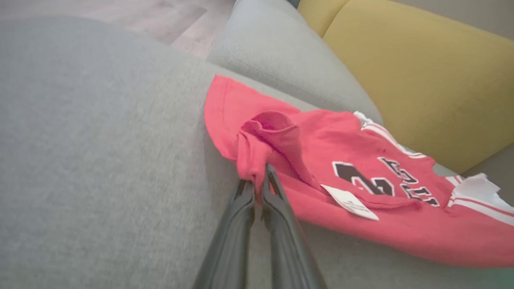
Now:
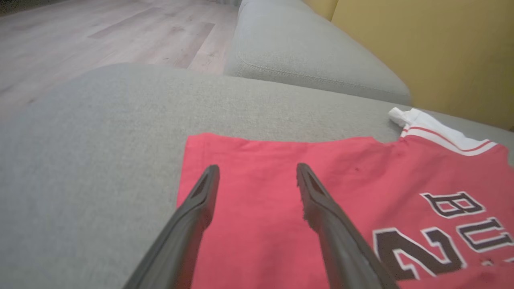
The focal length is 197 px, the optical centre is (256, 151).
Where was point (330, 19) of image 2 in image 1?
[321, 36]
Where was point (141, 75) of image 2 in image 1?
[104, 36]
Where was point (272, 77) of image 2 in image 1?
[258, 78]
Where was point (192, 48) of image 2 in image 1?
[177, 27]
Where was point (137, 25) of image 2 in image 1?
out of view
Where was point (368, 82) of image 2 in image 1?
[349, 105]
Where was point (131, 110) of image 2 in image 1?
[76, 75]
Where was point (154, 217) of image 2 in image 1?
[66, 233]
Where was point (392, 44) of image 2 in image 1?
[375, 74]
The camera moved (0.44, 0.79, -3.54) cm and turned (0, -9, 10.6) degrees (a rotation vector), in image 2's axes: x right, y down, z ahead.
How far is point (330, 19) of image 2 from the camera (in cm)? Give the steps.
In image 1: (321, 36)
Lens distortion: small
With the camera's turn undone = (321, 36) rotated by (0, 9, -10.6) degrees = (333, 16)
Disparity in x = 333 − 330 = 3 px, too small to triangulate
Estimated depth ≈ 132.0 cm
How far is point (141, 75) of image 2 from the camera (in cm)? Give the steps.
In image 1: (104, 36)
Lens distortion: too large to triangulate
Estimated depth ≈ 29.8 cm
